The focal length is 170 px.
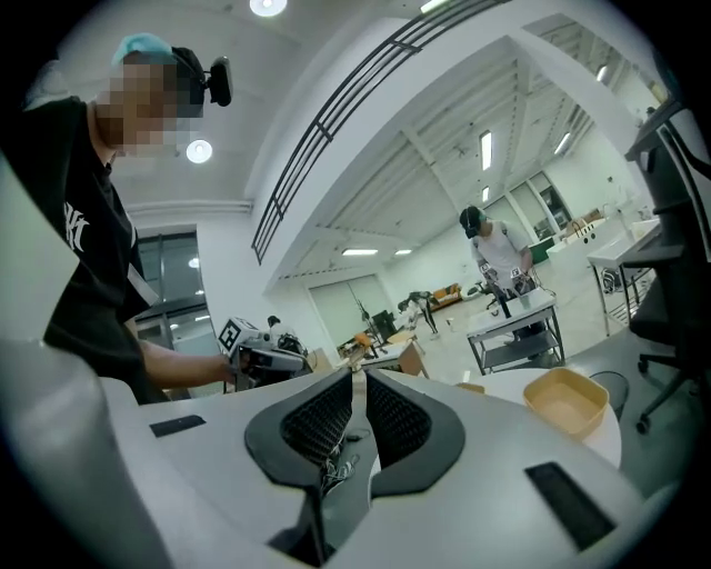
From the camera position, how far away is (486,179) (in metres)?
3.150

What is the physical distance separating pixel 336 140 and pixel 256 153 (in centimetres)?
255.6

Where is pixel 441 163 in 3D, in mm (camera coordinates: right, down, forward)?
(1386, -2047, 2216)

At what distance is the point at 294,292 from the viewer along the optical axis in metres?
3.967

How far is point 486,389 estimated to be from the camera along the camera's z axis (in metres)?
0.352

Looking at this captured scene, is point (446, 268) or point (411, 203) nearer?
point (411, 203)

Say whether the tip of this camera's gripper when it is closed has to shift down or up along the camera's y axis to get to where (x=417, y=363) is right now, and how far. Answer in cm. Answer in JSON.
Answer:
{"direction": "down", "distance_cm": 80.0}

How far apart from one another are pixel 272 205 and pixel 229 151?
1.616 m

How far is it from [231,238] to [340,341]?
3.727 metres

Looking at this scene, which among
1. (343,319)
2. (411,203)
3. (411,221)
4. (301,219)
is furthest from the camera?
(343,319)

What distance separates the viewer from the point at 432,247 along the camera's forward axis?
213.52 inches

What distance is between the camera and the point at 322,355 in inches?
140.70

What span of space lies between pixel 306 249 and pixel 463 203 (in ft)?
14.745

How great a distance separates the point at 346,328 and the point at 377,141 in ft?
13.670

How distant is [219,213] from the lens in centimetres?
329.4

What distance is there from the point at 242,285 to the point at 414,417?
399.1cm

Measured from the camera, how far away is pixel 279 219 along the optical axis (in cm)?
267.7

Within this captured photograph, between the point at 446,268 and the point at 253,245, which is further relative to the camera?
the point at 446,268

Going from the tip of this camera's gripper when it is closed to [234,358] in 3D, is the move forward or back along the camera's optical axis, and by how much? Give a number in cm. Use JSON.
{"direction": "forward", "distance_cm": 16.0}

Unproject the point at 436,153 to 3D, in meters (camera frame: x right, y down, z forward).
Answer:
(1.152, -1.966, 1.933)

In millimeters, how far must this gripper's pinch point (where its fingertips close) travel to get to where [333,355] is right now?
4166

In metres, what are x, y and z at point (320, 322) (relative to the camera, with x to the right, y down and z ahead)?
(-0.901, 0.844, 4.089)

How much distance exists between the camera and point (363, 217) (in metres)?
2.952

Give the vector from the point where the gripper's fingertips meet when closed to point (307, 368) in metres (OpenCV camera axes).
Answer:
(-0.085, 0.095, 0.183)

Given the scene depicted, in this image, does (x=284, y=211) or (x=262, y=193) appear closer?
(x=284, y=211)

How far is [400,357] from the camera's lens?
1602mm

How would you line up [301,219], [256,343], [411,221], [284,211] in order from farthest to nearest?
[411,221] → [284,211] → [301,219] → [256,343]
